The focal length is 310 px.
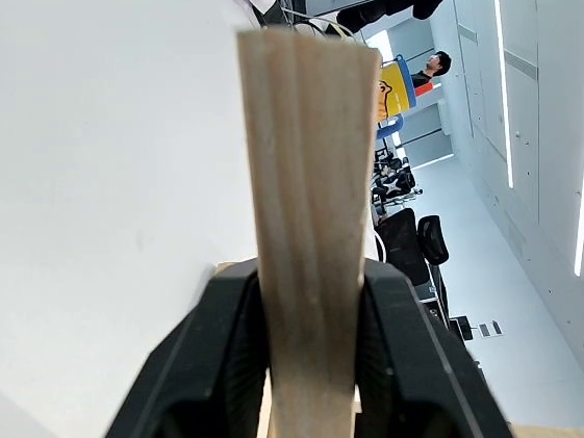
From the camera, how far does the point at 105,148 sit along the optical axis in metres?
0.18

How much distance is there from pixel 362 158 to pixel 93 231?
0.488ft

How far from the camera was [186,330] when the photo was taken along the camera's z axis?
2.41 inches

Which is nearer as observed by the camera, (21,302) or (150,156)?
(21,302)

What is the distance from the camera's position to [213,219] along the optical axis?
25.3 cm

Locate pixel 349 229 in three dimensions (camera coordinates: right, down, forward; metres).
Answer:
(0.012, 0.002, 0.064)

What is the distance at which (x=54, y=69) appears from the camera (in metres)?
0.17

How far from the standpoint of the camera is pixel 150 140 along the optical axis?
0.720 feet

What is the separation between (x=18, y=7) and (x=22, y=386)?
6.89 inches

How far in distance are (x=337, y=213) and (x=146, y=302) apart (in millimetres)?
147

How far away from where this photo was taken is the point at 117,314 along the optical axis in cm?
15.4

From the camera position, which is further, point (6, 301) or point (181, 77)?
point (181, 77)

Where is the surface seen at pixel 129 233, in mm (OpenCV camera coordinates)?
(-89, 8, 178)

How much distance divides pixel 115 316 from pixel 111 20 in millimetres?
197

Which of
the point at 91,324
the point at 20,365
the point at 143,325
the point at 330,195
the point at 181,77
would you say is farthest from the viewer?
the point at 181,77

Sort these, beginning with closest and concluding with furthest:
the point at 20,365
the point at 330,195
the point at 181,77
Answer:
the point at 330,195
the point at 20,365
the point at 181,77

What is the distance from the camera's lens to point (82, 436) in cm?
12.2

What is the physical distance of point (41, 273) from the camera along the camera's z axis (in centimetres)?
13.2

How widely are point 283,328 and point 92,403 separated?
0.368 ft

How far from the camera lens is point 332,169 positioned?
0.06 m

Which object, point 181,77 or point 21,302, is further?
point 181,77

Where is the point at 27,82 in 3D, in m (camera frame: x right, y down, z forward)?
(-0.123, -0.063, 0.157)

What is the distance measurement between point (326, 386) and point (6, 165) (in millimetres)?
151
